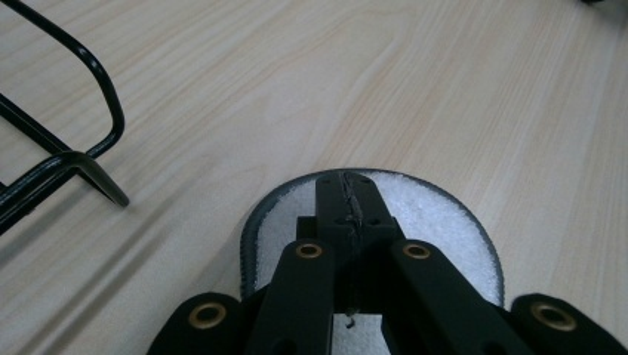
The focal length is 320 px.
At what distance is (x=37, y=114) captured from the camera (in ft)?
0.434

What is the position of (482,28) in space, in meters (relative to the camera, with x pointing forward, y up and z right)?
(0.206, 0.096, 0.108)

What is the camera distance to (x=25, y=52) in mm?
143

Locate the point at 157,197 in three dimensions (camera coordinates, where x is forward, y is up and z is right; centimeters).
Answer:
(12.6, -0.8, -6.2)

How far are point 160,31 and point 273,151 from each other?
87 mm

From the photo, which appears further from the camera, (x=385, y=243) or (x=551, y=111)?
(x=551, y=111)

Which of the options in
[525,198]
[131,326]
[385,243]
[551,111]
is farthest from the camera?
[551,111]

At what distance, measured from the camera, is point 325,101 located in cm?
16.0

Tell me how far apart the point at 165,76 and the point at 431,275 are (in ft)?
0.473

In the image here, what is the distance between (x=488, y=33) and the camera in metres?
0.205

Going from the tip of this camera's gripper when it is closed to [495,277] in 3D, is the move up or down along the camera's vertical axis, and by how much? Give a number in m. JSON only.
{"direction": "down", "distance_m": 0.024}

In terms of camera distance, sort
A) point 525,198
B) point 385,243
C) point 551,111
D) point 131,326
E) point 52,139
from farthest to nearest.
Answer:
point 551,111 > point 525,198 > point 52,139 > point 131,326 > point 385,243

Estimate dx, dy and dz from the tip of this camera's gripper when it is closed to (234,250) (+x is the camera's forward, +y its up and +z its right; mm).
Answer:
(7, -20, -39)

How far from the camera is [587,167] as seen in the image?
6.70 inches

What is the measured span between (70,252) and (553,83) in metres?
0.260

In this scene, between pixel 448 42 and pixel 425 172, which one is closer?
pixel 425 172

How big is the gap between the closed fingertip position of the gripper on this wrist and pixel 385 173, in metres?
0.024

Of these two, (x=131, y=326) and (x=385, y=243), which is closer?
(x=385, y=243)

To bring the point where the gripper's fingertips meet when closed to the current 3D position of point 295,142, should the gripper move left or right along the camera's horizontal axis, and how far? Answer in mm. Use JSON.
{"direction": "left", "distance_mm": 18}

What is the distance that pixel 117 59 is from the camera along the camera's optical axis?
0.150 metres

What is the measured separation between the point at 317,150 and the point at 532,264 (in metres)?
0.108

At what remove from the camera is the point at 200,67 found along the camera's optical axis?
0.156 m

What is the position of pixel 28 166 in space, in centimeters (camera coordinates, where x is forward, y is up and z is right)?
(12.3, 0.4, -11.0)

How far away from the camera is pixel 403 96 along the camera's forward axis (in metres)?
0.170

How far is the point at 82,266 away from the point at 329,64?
141mm

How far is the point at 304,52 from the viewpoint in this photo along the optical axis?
0.171m

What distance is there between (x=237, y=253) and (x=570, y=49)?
0.247 m
